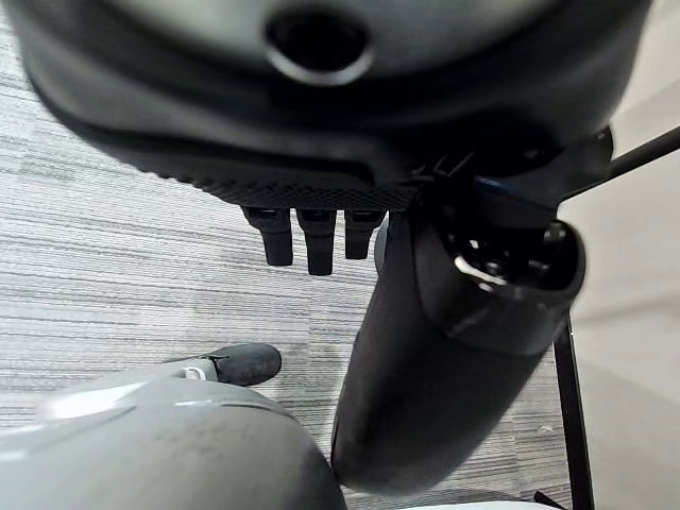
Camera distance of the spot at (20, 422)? 46.6cm
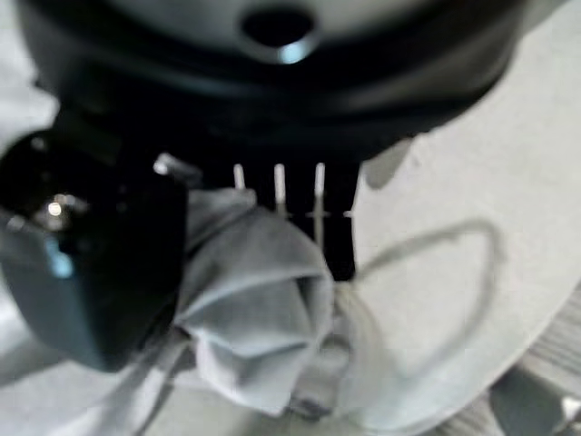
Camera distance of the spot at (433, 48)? 6.9cm
